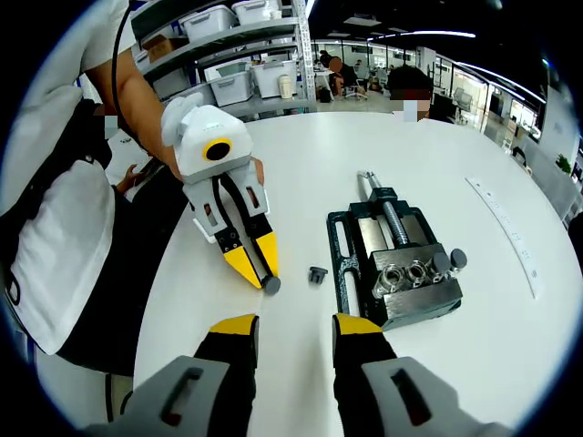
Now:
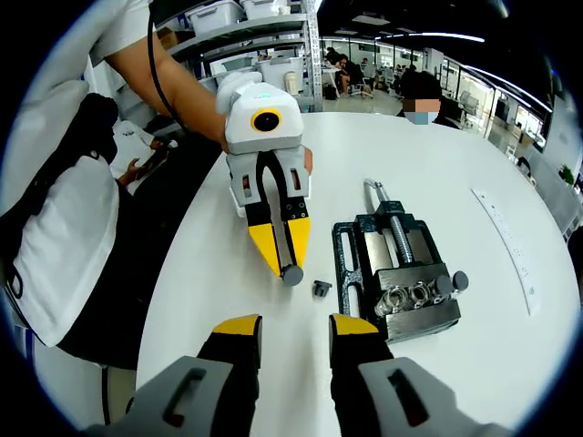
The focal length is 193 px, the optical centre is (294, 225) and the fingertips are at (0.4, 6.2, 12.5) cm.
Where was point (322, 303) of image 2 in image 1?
[318, 290]
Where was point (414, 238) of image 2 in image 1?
[409, 223]
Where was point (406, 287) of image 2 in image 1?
[403, 267]
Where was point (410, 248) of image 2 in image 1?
[404, 230]
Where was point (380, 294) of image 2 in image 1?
[376, 275]
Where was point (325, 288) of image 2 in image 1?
[321, 274]
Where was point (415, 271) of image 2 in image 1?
[411, 251]
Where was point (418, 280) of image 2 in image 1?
[414, 259]
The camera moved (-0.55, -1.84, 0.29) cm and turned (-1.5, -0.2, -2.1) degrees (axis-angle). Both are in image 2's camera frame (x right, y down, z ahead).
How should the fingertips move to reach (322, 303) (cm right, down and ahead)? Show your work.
In image 1: (318, 290)
Lens distortion: too large to triangulate
Estimated depth ~ 18.3 cm
Right of the camera ~ 2.8 cm
Down from the camera ~ 8.0 cm
From the fingertips = (right, down, depth) - fingertips = (2.8, 8.0, 18.3) - (0.4, 6.2, 12.5) = (2.4, 1.8, 5.8) cm
Between the fingers? no
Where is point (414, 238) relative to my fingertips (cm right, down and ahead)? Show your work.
In image 1: (409, 223)
Lens distortion: too large to triangulate
Estimated depth ~ 19.3 cm
Right of the camera ~ 14.0 cm
Down from the camera ~ 1.6 cm
From the fingertips = (right, down, depth) - fingertips = (14.0, 1.6, 19.3) - (0.4, 6.2, 12.5) = (13.6, -4.6, 6.8) cm
Between the fingers? no
